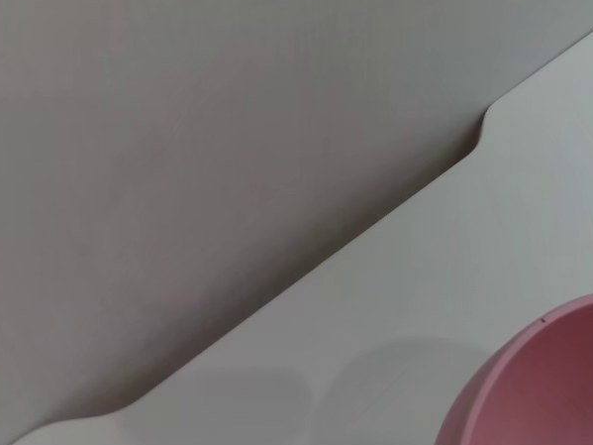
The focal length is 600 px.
Depth estimate for the grey wall seen at (170, 133), please. Answer in centimeters.
Answer: 27.6 cm
If I'm looking through this camera, how far away is the surface at (12, 171) (centimeters)?
Answer: 23.2 cm
How do the surface at (551, 159) and the surface at (33, 418) compare, which is closer to the camera?
Answer: the surface at (33, 418)
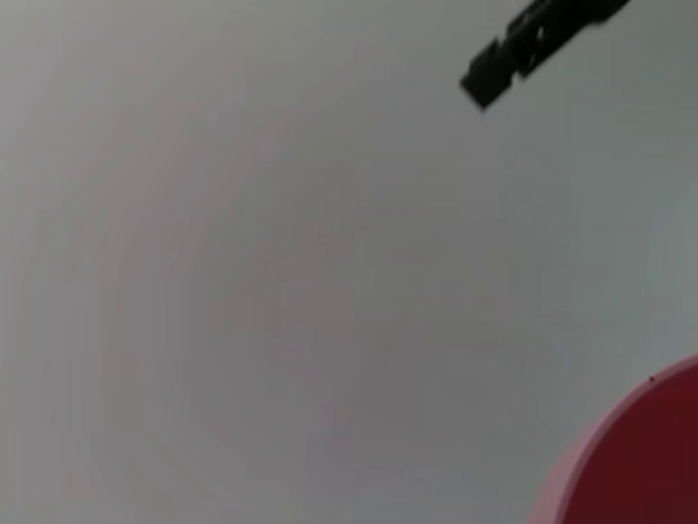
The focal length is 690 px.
Depth estimate for the surface at (41, 367), please. Answer in centimeters.
Answer: 40.2 cm
If I'm looking through this camera, how far away is the surface at (485, 290) (centimeters)?
Answer: 48.2 cm
